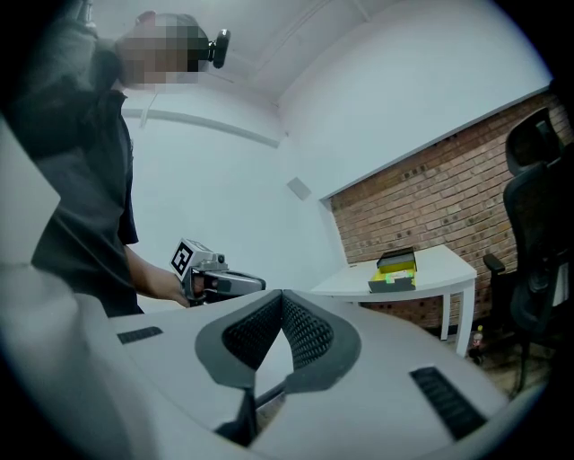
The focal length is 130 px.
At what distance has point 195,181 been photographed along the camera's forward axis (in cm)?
81.3

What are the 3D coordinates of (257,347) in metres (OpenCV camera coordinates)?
(-0.017, 0.077, 0.067)

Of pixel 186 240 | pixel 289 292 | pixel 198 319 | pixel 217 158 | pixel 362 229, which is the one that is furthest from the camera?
pixel 362 229

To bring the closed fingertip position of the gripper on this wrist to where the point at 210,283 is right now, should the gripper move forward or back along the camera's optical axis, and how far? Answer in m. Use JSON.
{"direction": "forward", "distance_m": 0.107}

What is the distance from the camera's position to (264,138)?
4.334 ft

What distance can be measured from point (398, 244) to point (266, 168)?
132.4 centimetres

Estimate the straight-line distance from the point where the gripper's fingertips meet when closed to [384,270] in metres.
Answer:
0.768

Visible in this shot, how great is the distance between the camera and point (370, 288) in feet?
1.640

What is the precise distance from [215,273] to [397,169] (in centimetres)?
131.4

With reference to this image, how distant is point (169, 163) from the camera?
0.722m

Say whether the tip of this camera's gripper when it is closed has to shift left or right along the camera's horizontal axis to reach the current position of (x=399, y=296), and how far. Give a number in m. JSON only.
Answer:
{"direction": "right", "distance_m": 0.467}

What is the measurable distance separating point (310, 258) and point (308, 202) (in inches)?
21.01

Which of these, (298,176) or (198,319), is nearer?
(198,319)

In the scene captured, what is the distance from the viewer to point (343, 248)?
1.244 m

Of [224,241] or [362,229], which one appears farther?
[362,229]

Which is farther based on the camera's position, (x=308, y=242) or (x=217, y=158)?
(x=308, y=242)

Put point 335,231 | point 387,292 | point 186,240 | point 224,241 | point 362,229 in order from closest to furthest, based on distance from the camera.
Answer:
1. point 186,240
2. point 387,292
3. point 224,241
4. point 362,229
5. point 335,231

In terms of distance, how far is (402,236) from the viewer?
85.5 centimetres

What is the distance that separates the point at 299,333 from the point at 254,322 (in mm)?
30

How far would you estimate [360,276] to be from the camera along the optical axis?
743 millimetres

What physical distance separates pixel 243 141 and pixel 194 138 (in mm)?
467

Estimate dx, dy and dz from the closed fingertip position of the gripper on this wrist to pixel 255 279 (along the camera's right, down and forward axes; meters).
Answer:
(-0.044, 0.040, 0.110)

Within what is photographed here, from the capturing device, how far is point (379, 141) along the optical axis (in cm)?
82.0

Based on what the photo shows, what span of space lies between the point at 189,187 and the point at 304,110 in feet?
5.069

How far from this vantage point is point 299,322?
7.4 cm

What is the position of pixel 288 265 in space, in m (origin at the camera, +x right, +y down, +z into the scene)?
(0.023, 0.321, 1.036)

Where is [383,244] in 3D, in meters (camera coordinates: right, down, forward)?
(0.804, 0.167, 0.967)
